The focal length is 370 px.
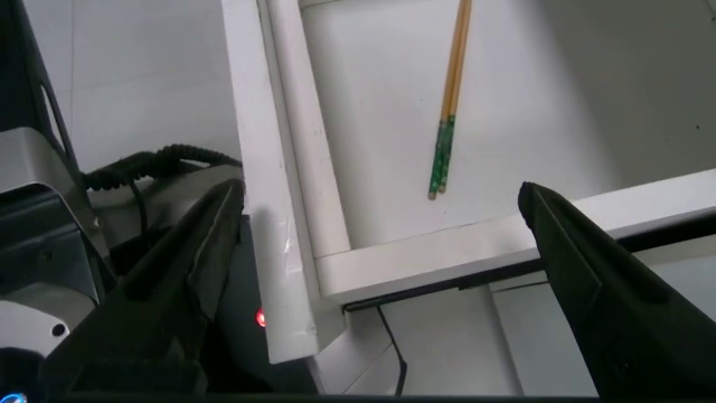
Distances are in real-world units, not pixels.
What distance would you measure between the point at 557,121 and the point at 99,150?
895 mm

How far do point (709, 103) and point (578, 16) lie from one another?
15.2cm

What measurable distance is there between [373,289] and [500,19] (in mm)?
362

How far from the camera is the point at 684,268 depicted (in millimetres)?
205

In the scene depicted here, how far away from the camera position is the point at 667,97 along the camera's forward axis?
1.159 ft

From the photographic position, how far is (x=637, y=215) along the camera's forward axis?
0.579 ft

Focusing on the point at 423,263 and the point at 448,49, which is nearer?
the point at 423,263

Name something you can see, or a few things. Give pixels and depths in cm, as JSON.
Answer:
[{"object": "chopsticks", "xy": [451, 101], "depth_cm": 36.5}]

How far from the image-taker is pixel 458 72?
37.7 cm

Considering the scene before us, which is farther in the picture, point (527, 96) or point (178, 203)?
point (178, 203)

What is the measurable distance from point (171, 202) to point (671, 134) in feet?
1.897

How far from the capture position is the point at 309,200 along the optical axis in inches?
7.61

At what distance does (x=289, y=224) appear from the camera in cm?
15.6

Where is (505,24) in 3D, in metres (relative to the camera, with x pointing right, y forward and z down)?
(0.164, 0.399, -0.194)

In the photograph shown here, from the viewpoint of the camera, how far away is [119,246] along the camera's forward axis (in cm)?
47.6

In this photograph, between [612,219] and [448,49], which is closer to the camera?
[612,219]

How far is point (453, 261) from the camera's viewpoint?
0.175 meters

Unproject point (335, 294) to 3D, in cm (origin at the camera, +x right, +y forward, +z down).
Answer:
(-1.0, 17.6, 4.6)
